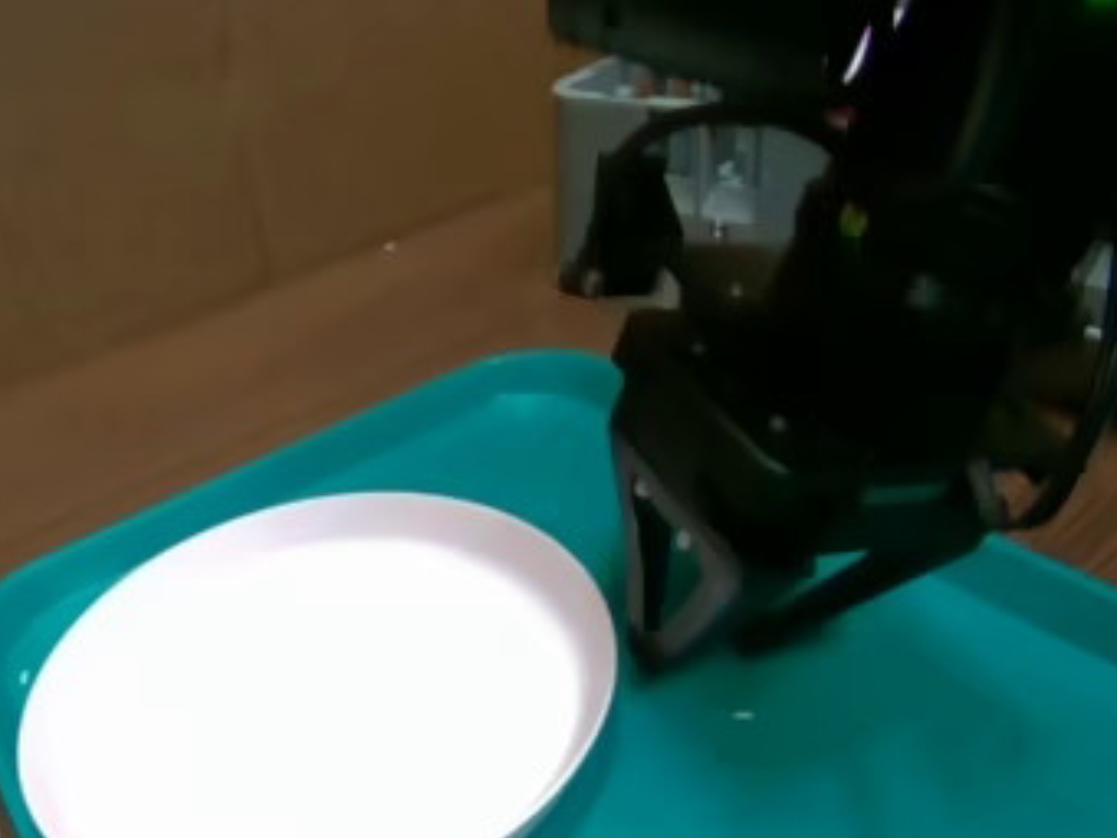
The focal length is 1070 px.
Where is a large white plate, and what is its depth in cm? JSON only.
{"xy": [323, 695], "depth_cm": 34.8}
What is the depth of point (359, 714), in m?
0.34
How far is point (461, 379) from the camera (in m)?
0.49
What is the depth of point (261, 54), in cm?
59.6
